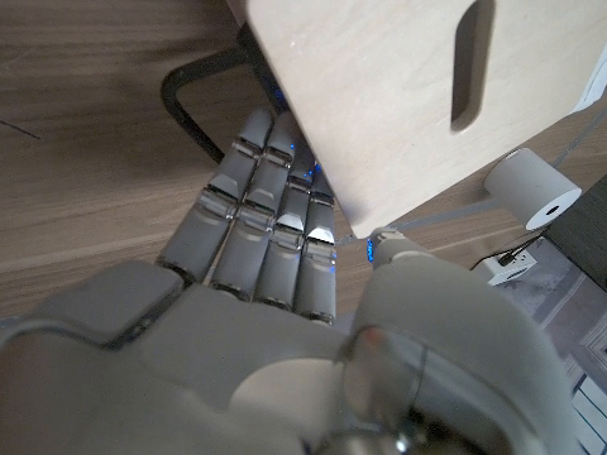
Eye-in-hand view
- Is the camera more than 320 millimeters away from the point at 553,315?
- Yes.
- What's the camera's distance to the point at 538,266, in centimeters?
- 78.9 centimeters.
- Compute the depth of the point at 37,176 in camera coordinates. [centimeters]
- 19.3 centimeters.
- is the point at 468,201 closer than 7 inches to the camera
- No.
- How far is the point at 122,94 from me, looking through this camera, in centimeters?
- 17.9 centimeters.
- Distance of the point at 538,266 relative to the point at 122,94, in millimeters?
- 984 millimeters.
